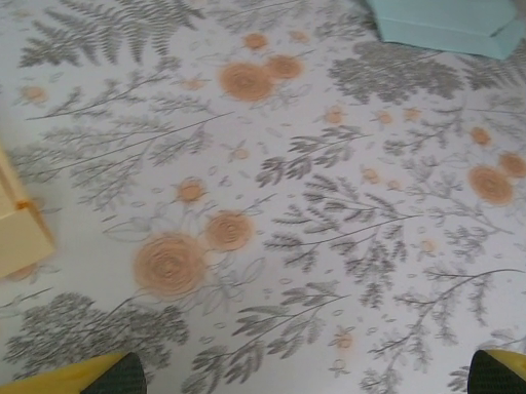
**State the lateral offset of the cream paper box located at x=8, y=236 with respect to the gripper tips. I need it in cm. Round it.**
left: 14

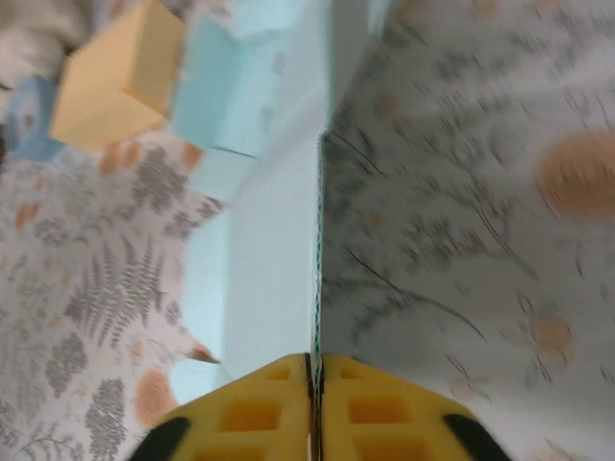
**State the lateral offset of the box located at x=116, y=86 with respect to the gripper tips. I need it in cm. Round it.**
left: 17

